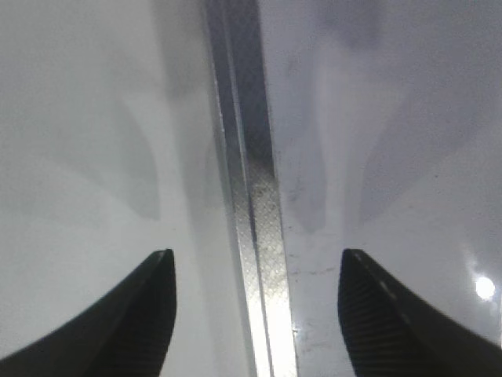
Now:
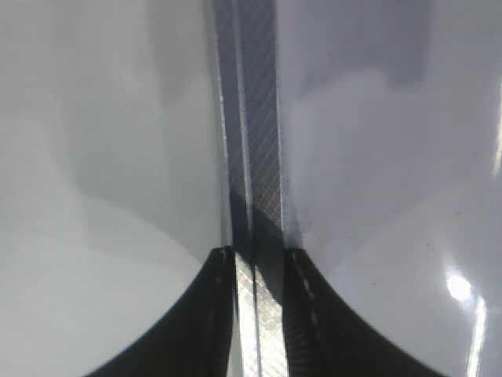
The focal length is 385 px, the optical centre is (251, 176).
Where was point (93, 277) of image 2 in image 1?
[122, 257]
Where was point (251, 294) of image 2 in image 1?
[257, 268]
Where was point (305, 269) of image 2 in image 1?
on the gripper
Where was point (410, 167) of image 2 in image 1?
[388, 151]
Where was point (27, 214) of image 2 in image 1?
[67, 203]
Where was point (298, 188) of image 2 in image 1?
[292, 173]
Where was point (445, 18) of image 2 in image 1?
[406, 24]
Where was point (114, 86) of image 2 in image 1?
[137, 94]
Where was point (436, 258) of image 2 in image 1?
[419, 232]
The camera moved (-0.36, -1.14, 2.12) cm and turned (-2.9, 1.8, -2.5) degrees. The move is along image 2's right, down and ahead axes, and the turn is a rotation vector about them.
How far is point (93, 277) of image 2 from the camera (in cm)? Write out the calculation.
In image 1: (122, 257)
Lens distortion: small
Without the rotation = (122, 257) rotated by (2.9, -1.8, 2.5) degrees = (107, 232)
Disparity in y = 232 - 277 = -45 px
Pixels from centre = 232 - 176 = 56 px
Depth = (focal length * move down - pixels from centre * move ahead) / disparity = (385 * (-1.14) - 56 * 2.12) / (-45) = (-438.9 - 118.72) / (-45) = -557.62 / (-45) = 12.4 cm
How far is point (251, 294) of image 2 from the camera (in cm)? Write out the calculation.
In image 1: (257, 268)
Lens distortion: small
Without the rotation = (257, 268) rotated by (2.9, -1.8, 2.5) degrees = (241, 248)
Disparity in y = 248 - 294 = -46 px
Pixels from centre = 248 - 176 = 72 px
Depth = (focal length * move down - pixels from centre * move ahead) / disparity = (385 * (-1.14) - 72 * 2.12) / (-46) = (-438.9 - 152.64) / (-46) = -591.54 / (-46) = 12.9 cm
